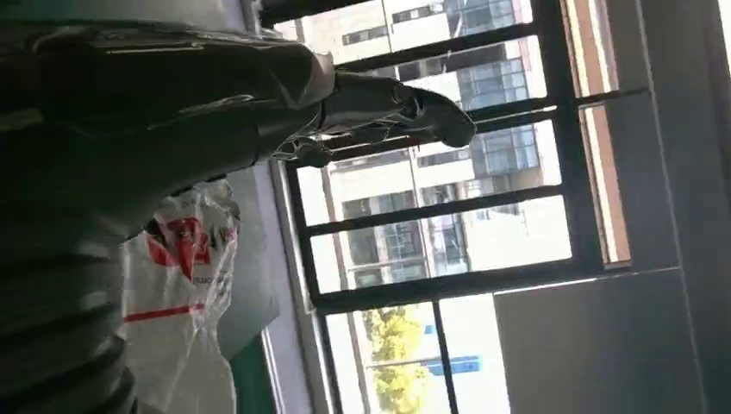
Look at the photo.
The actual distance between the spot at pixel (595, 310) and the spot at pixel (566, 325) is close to fourteen centimetres.
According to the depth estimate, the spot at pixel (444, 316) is one hundred eighty-three centimetres from the camera.
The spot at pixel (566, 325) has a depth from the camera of one hundred sixty-nine centimetres.
